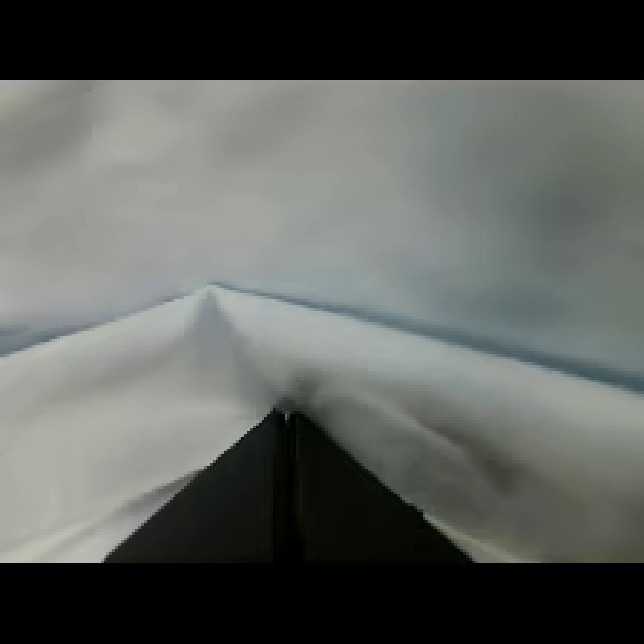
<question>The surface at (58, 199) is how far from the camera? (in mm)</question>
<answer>162 millimeters.</answer>
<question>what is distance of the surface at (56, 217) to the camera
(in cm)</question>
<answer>16.2 centimeters.</answer>
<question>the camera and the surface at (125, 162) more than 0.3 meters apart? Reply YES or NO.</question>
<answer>NO.</answer>
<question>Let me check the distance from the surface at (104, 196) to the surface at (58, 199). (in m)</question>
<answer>0.011 meters.</answer>
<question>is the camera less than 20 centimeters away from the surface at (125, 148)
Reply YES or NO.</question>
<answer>YES.</answer>
